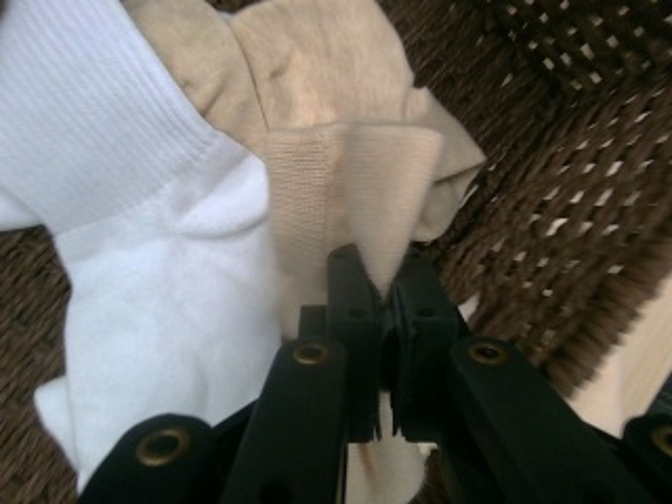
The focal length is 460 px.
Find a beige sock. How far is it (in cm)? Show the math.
Location: (183, 26)
Edge pixels: (181, 85), (237, 45)
Size in pixels = √((237 - 181)² + (85 - 45)²) = 69 px
Real size ≈ 2.6 cm
Depth = focal length · real size / size in pixels = 460 · 2.6 / 69 = 17.3 cm
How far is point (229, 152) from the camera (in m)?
0.17
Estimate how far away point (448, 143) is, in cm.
19.2
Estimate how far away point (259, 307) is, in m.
0.18
